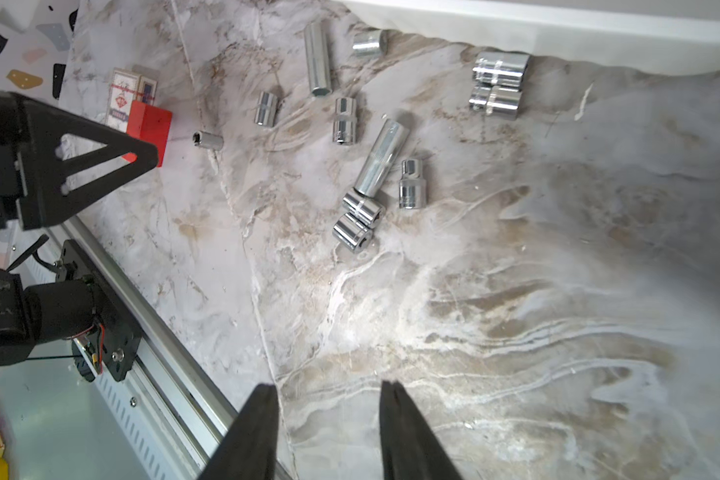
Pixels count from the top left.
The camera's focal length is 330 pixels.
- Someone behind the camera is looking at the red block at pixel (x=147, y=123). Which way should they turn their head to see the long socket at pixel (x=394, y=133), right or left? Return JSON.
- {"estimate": "right"}
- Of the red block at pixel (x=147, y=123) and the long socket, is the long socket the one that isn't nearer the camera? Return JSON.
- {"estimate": "no"}
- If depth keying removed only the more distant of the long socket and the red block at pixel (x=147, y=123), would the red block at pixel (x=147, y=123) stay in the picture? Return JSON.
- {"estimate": "no"}
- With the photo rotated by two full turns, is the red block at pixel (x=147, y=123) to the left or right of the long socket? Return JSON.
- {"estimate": "left"}
